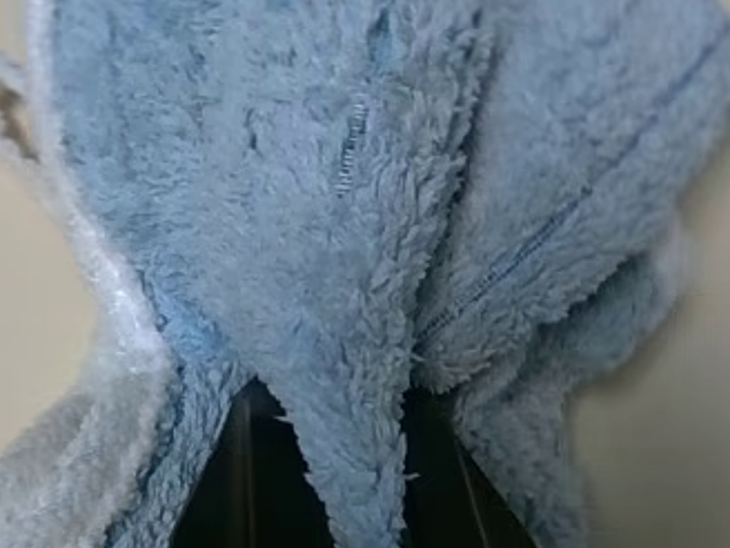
Query: Is distance camera to the point at [468, 194] smaller than 6.2 centimeters?
1: No
2: Yes
Result: 1
Query: What's the depth to the rag near [359, 174]?
1: 12.5 centimeters
2: 8.1 centimeters
3: 3.4 centimeters
4: 5.2 centimeters
Result: 1
Query: how about the point at [337, 83], is it farther than 8 centimeters from the camera
1: No
2: Yes
Result: 2
